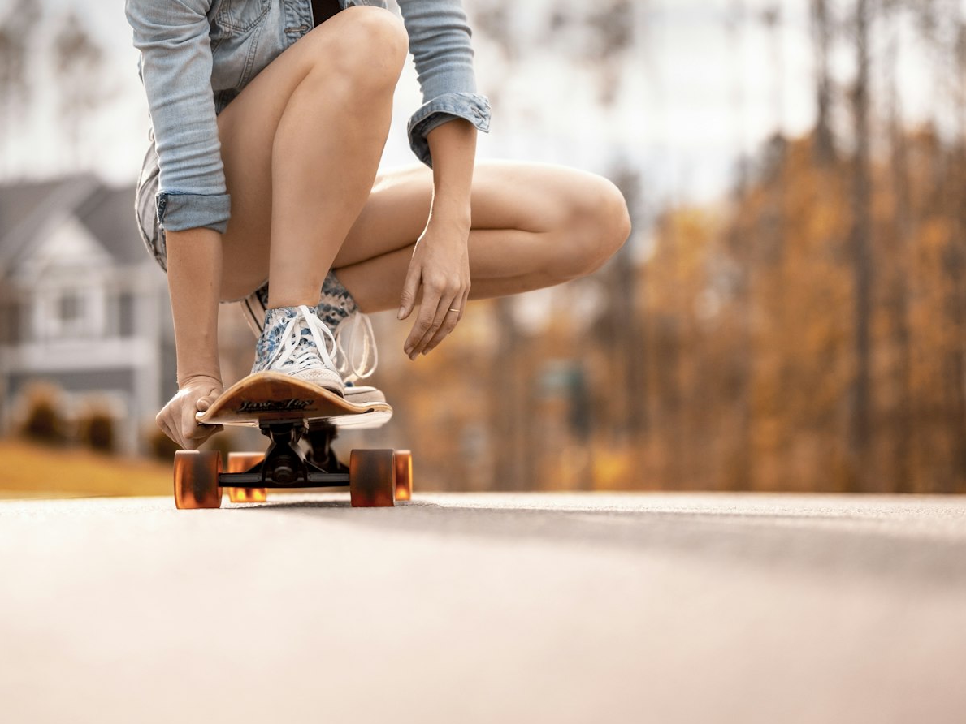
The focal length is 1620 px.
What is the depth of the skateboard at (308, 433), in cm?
189.9
